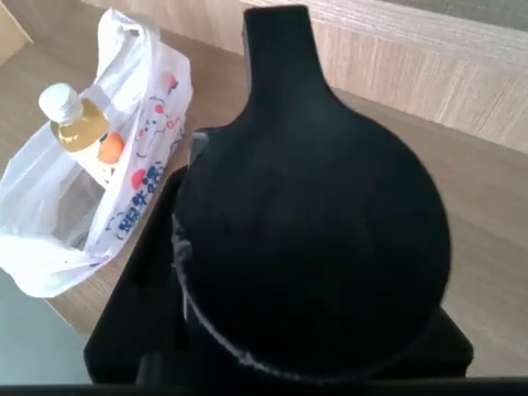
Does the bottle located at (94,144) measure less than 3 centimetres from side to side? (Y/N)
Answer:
N
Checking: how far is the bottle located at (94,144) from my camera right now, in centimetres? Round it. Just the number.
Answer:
40
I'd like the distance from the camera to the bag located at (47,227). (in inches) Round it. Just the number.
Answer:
19
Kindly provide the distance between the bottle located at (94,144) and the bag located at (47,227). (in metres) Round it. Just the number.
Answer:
0.15
